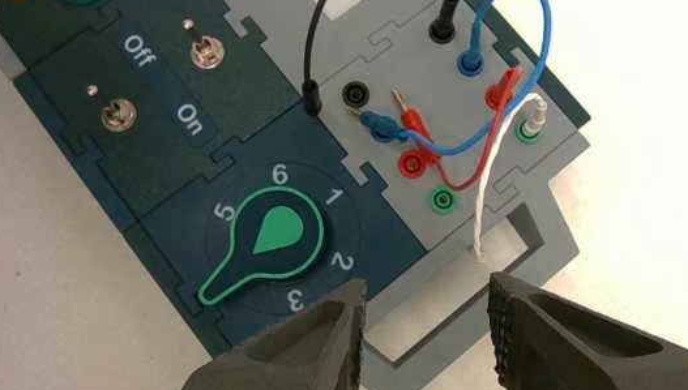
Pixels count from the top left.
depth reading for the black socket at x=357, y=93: 27.8 centimetres.
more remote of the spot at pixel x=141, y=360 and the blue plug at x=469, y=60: The spot at pixel x=141, y=360.
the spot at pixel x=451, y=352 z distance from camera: 25.3 centimetres.
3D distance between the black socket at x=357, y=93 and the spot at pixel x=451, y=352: 13.4 centimetres.
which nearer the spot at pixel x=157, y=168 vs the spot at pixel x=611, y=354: The spot at pixel x=611, y=354.
